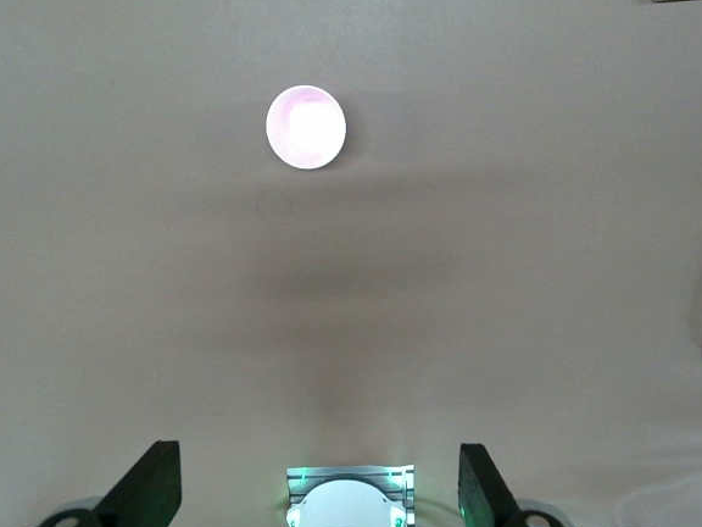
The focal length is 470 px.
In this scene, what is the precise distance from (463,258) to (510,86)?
0.662 feet

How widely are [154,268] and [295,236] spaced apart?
0.186 meters

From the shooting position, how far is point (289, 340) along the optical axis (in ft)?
2.072

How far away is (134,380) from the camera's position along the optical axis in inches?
25.90

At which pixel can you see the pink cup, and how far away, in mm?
(306,127), 507 mm

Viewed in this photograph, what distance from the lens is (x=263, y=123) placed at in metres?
0.529

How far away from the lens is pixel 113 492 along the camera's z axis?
4.61 inches

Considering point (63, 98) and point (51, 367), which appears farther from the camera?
point (51, 367)

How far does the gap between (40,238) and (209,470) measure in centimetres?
41.1

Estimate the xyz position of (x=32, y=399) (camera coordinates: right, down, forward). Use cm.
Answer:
(-46.0, 19.6, 67.2)

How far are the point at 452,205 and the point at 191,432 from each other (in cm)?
49.5

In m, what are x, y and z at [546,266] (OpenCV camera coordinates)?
(0.245, 0.004, 0.588)

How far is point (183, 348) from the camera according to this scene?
0.637 metres

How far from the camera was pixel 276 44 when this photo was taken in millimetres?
500

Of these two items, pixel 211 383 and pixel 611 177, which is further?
pixel 211 383

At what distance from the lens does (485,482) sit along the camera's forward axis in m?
0.122

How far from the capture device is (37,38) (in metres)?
0.499

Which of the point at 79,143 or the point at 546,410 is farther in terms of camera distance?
the point at 546,410
